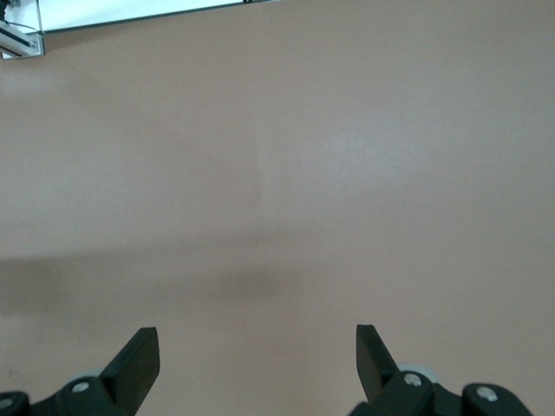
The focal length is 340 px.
[request] Depth estimate for the point at (317,217), please.
A: 63.3 cm
B: 118.3 cm
[reply] A: 63.3 cm
[request] Does the gap between the lens and the point at (87,267) exceed 29 cm?
A: Yes
B: No
[reply] A: Yes
[request] Camera distance of the point at (499,103)?
A: 58.5 cm
B: 31.0 cm
C: 16.4 cm
[reply] A: 58.5 cm
[request] Where along the depth axis is the point at (445,203), counting from the camera?
A: 16.6 cm
B: 31.8 cm
C: 60.7 cm
[reply] C: 60.7 cm
[request] So how far away from us is the point at (445,69) in this picture?
A: 59.0 cm
B: 377.0 cm
C: 203.2 cm
D: 109.5 cm
[reply] A: 59.0 cm
[request] I'd like the distance from the camera to the point at (484,346).
A: 29.7 cm
B: 61.9 cm
[reply] B: 61.9 cm
